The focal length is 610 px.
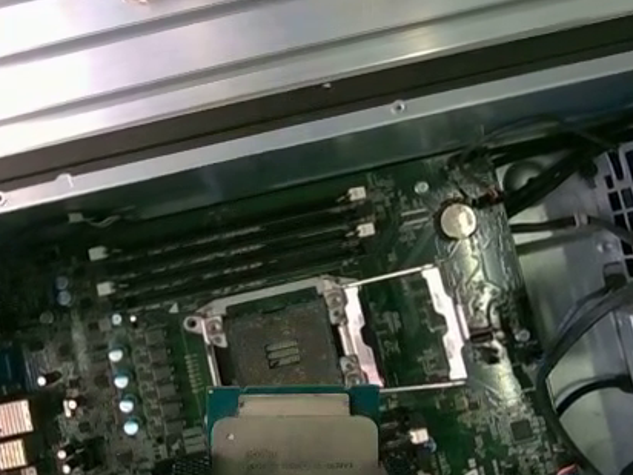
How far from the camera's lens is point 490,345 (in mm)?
355

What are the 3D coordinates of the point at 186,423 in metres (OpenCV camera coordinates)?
(-0.073, 0.105, 0.337)

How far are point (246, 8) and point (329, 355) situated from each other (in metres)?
0.219

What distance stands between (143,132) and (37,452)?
0.217 meters

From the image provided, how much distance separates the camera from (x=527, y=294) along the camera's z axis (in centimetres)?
35.9

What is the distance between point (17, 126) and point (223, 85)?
5.15 inches

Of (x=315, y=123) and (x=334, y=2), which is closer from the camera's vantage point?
(x=315, y=123)

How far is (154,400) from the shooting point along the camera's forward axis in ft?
1.103

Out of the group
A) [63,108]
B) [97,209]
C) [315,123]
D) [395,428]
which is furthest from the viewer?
[63,108]

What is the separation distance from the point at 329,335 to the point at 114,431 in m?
0.133

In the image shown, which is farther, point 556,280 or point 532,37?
point 556,280

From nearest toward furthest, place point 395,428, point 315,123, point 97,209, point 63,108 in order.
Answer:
point 315,123, point 97,209, point 395,428, point 63,108

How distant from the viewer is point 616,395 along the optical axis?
372 millimetres

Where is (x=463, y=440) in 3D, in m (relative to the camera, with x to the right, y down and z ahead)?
(0.082, 0.114, 0.350)

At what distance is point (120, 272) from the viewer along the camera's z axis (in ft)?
1.109

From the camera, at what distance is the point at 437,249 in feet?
1.170

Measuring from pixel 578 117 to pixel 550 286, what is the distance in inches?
3.88

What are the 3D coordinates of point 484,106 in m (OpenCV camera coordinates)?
(0.058, -0.045, 0.217)

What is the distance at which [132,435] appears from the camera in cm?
33.4

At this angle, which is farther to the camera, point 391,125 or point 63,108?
point 63,108

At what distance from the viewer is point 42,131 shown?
1.193 feet

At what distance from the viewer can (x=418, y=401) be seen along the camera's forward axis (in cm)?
34.9

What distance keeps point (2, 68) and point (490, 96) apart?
30.5 centimetres
